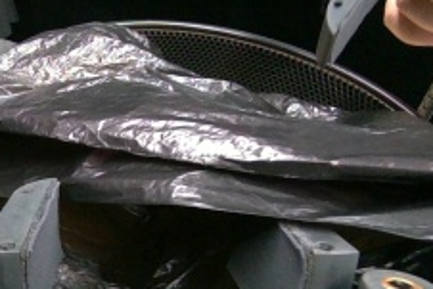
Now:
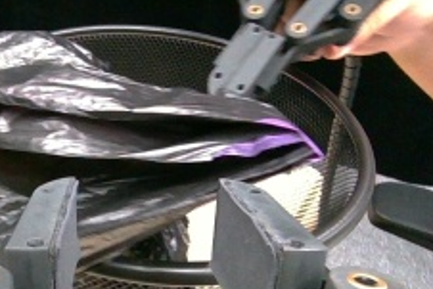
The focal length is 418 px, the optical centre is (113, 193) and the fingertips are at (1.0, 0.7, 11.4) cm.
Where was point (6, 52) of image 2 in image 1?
[60, 59]
